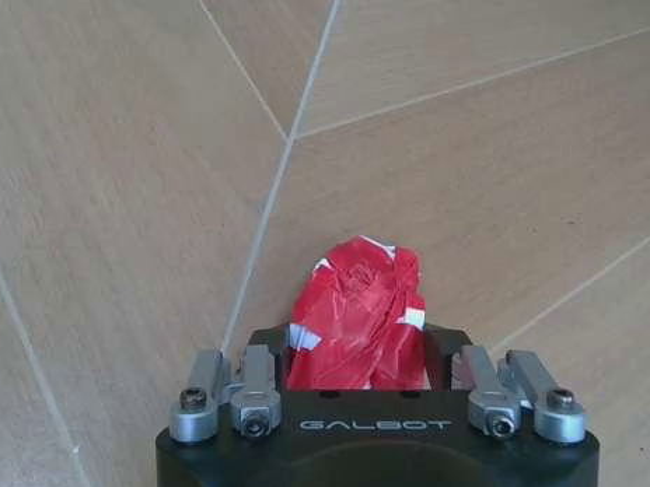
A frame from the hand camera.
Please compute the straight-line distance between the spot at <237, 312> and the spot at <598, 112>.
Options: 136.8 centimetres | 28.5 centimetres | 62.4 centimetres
28.5 centimetres
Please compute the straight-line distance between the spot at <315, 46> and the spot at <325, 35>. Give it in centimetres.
1.2 centimetres
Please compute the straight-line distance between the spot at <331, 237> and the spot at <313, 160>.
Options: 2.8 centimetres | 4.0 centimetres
4.0 centimetres
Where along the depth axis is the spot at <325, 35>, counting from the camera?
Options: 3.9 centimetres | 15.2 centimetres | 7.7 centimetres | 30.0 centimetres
30.0 centimetres
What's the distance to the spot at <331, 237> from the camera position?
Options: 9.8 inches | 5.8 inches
9.8 inches
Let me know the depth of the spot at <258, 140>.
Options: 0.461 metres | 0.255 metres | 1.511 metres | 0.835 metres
0.255 metres
